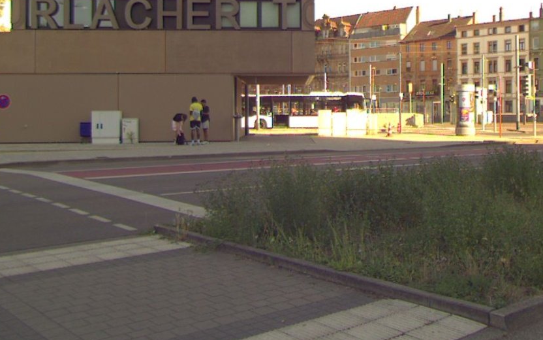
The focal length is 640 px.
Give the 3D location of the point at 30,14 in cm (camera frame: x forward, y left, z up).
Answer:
(2789, 1014, 635)

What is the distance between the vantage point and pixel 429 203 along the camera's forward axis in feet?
21.9

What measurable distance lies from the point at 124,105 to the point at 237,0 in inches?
256

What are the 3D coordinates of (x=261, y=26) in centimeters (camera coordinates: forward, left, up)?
(2768, 44, 597)

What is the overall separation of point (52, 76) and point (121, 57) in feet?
9.69

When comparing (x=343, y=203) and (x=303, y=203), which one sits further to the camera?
(x=343, y=203)

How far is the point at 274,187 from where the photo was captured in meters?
7.18

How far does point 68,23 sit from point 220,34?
6434 millimetres

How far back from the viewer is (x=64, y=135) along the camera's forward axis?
28.3 meters

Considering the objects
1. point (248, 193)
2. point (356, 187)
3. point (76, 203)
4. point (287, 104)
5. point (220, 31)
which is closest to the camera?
point (248, 193)

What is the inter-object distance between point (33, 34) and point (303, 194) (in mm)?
24023

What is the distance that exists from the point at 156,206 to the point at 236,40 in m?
19.1

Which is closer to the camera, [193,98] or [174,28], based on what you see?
[193,98]

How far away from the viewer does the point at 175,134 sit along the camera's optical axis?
2653cm

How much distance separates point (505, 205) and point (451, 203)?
2.15 metres

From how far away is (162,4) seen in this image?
27910 millimetres

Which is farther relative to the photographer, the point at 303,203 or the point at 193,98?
the point at 193,98

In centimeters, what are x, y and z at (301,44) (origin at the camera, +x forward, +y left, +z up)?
(2772, -129, 523)

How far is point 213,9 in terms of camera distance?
27.8m

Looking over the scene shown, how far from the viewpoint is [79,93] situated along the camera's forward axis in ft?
92.3

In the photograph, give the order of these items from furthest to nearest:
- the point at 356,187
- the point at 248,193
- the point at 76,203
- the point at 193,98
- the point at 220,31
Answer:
the point at 220,31
the point at 193,98
the point at 76,203
the point at 356,187
the point at 248,193

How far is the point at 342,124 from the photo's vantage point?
36.7 meters

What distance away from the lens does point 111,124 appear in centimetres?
2768
